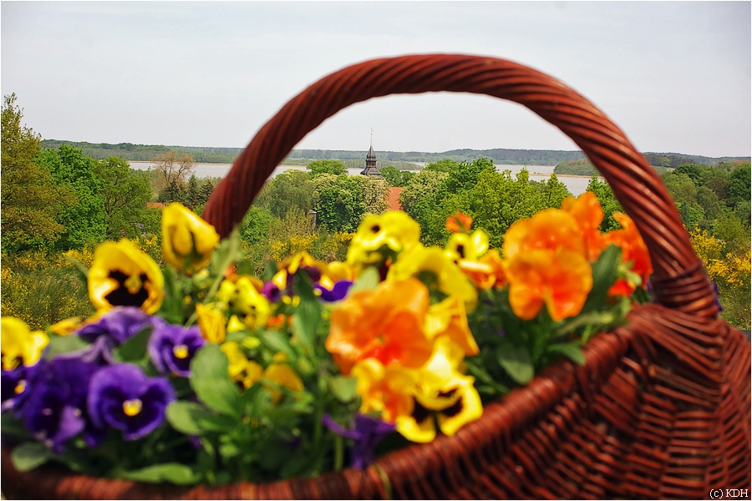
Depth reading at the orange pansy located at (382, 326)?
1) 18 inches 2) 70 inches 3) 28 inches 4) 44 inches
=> 1) 18 inches
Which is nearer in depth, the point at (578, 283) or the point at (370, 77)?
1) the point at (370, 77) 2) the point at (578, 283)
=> 2) the point at (578, 283)
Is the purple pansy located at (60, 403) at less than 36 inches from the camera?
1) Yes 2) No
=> 1) Yes
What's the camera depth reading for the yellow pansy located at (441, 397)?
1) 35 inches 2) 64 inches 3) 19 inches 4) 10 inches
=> 3) 19 inches
